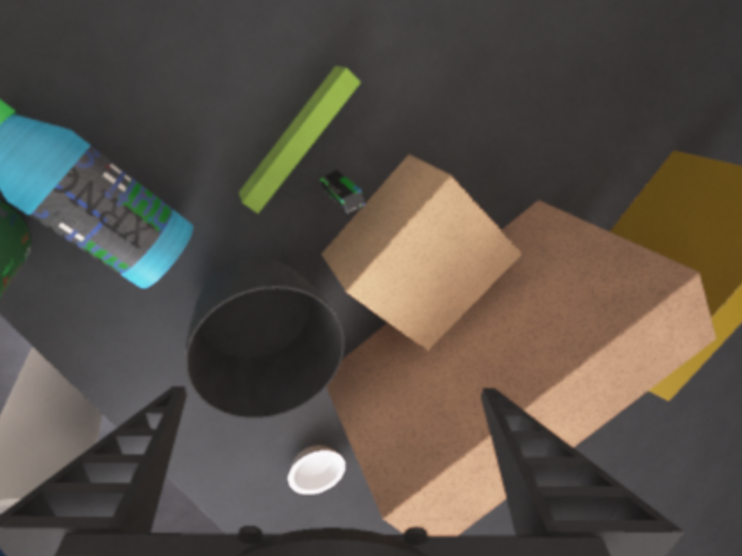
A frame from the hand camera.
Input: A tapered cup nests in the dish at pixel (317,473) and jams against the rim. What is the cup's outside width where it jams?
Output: 0.046 metres
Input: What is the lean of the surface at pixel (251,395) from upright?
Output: 6°
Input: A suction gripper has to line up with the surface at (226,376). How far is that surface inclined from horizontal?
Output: 81°
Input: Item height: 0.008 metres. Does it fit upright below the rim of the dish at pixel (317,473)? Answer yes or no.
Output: Yes
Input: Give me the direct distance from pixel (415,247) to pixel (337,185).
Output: 0.064 metres
